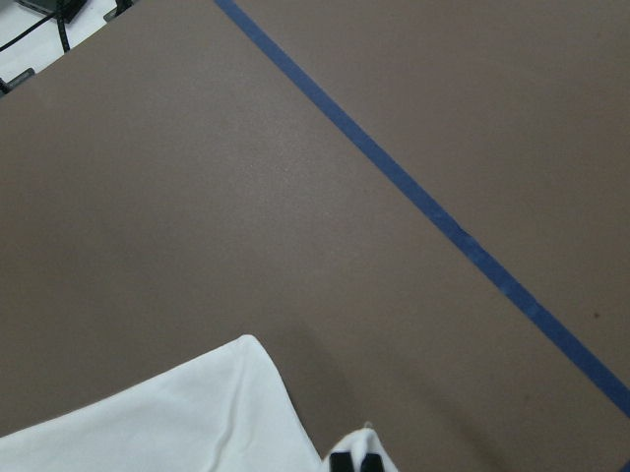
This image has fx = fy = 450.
The distance between the lens and the surface at (365, 331) is 24 cm.
The distance between the lens and the surface at (31, 227) is 28 cm.
The distance between the lens and the surface at (578, 418) is 21 cm.
The distance between the lens and the surface at (521, 376) is 22 cm.
The distance between the lens and the surface at (579, 254) is 24 cm.
The distance between the lens and the surface at (441, 45) is 29 cm.
The depth at the surface at (610, 428) is 21 cm.
